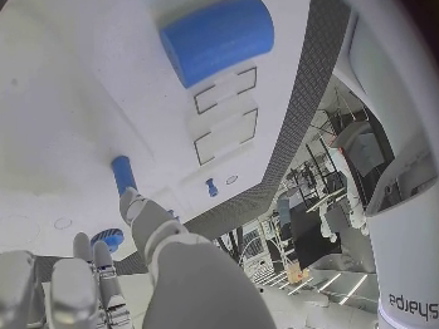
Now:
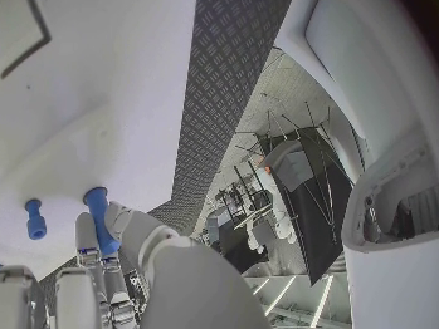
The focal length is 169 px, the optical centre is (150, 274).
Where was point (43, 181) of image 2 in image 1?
[212, 146]
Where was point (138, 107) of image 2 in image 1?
[262, 114]
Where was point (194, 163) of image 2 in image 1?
[282, 145]
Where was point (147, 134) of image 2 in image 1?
[262, 127]
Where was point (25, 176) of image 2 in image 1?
[207, 141]
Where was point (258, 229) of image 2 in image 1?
[331, 214]
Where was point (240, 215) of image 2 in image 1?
[313, 197]
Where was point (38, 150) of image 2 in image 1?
[219, 129]
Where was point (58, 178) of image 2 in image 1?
[219, 146]
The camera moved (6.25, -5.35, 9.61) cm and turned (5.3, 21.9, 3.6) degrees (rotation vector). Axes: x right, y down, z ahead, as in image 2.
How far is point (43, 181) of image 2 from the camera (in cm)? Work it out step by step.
In image 1: (212, 146)
Lens distortion: too large to triangulate
Estimated depth ≈ 8.7 cm
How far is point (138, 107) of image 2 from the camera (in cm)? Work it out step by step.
In image 1: (262, 114)
Lens distortion: too large to triangulate
Estimated depth ≈ 8.2 cm
